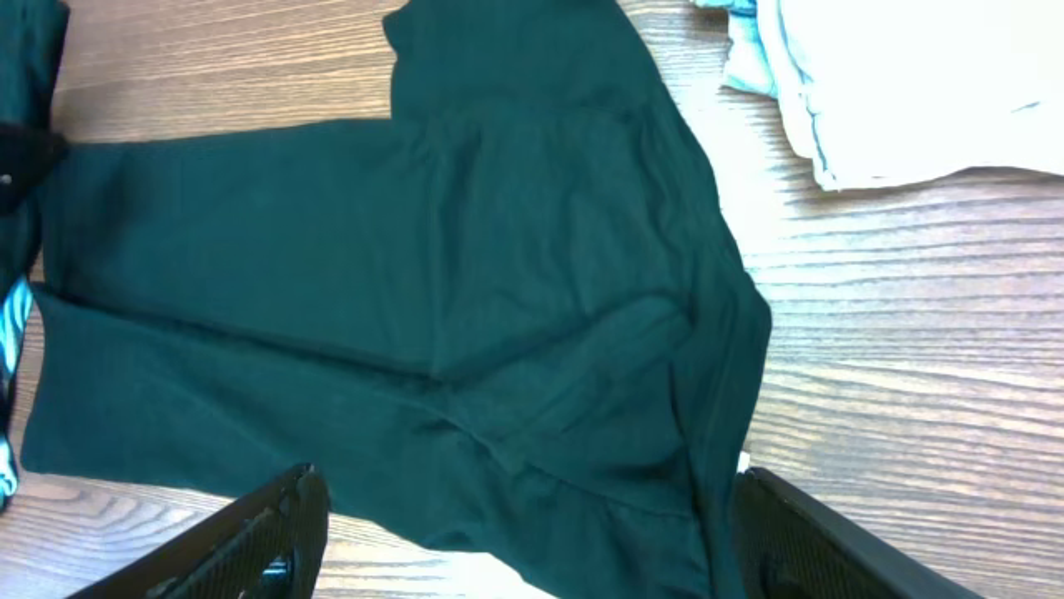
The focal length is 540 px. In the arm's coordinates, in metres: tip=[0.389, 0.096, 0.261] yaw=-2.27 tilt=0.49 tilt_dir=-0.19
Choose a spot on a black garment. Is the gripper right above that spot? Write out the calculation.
Black garment: at (426, 300)
Going straight down, the gripper lands at: (633, 348)
Gap right in the picture ~ -0.150 m
Gap up in the picture ~ 0.031 m
Picture right, in the arm's axes = (cos(yaw), sin(yaw)) = (cos(-2.27), sin(-2.27)) = (-0.644, -0.765)
Picture up, in the arm's axes = (-sin(yaw), cos(yaw)) = (0.765, -0.644)
Move = gap right * picture right + gap up * picture up = -0.150 * (-0.644, -0.765) + 0.031 * (0.765, -0.644) = (0.120, 0.095) m
New position = tip + move = (0.389, 0.096) + (0.120, 0.095) = (0.509, 0.191) m
Length of the move = sqrt(0.120**2 + 0.095**2) = 0.153 m
Lined up (within 0.02 m)? 0.153 >= 0.02, so no
